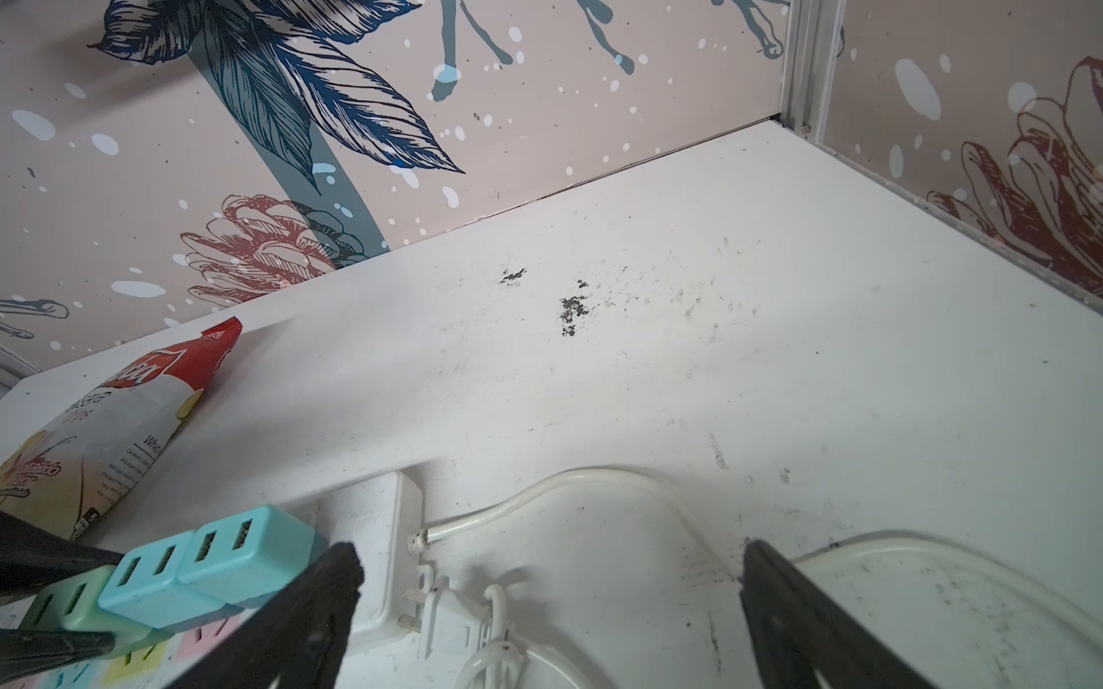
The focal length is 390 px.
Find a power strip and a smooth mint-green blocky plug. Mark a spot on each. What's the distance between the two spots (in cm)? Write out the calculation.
Power strip: at (369, 515), depth ≈ 22.2 cm
Smooth mint-green blocky plug: at (247, 553), depth ≈ 17.4 cm
Offset across the image ≈ 3.3 cm
Depth offset = 22.2 - 17.4 = 4.8 cm
Total distance = sqrt(offset across the image^2 + depth offset^2) = sqrt(3.3^2 + 4.8^2) = 5.8 cm
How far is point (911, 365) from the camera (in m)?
0.223
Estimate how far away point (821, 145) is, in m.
0.487
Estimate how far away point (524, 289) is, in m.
0.377
